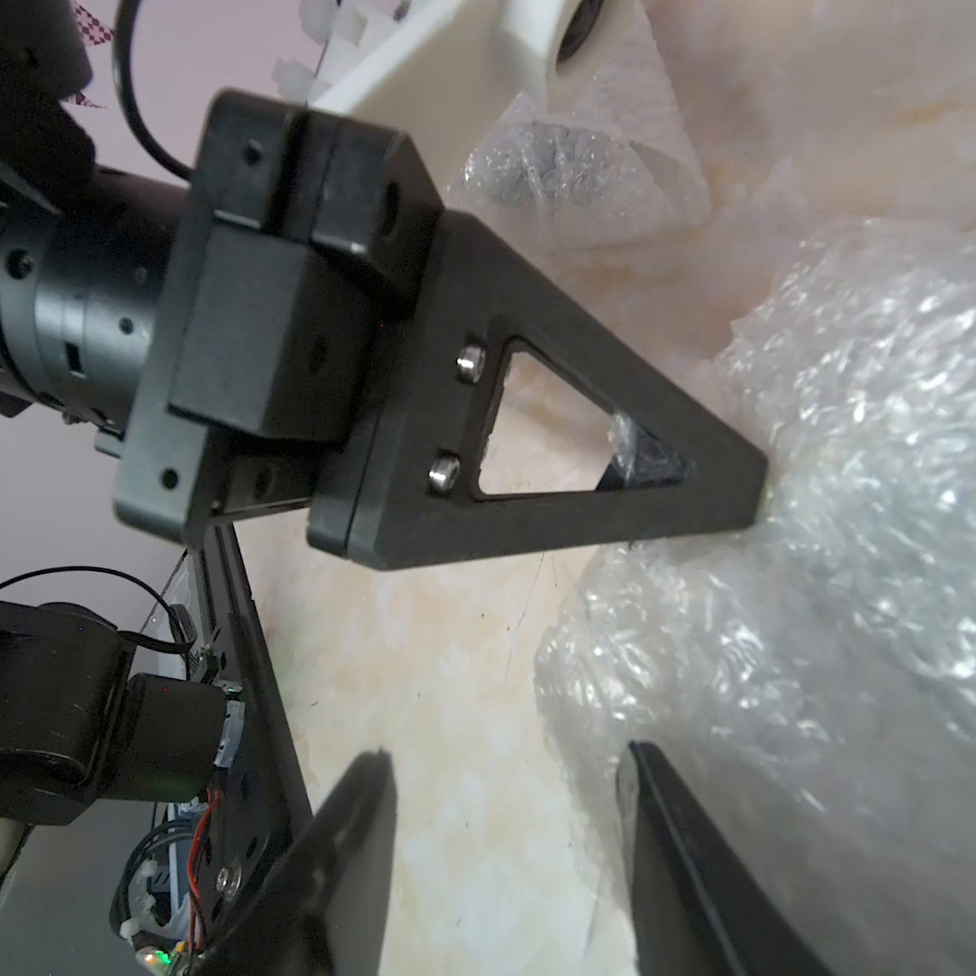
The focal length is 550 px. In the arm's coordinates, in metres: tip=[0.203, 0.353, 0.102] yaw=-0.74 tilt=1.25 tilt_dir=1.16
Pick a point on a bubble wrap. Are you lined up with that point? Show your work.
Bubble wrap: pixel (582, 177)
Spot straight below the gripper: (577, 799)
Offset right in the picture ≈ 0.014 m
Offset up in the picture ≈ 0.224 m
Picture right, in the arm's axes = (cos(yaw), sin(yaw)) = (cos(-0.74), sin(-0.74)) = (0.738, -0.674)
Picture up, in the arm's axes = (-sin(yaw), cos(yaw)) = (0.674, 0.738)
Move = offset right × picture right + offset up × picture up = 0.014 × (0.738, -0.674) + 0.224 × (0.674, 0.738) = (0.161, 0.156) m
Target = tip + move = (0.203, 0.353) + (0.161, 0.156) = (0.364, 0.509) m
Length of the move = √(0.161² + 0.156²) = 0.224 m
Lined up (within 0.02 m)? 0.224 ≥ 0.02, so no
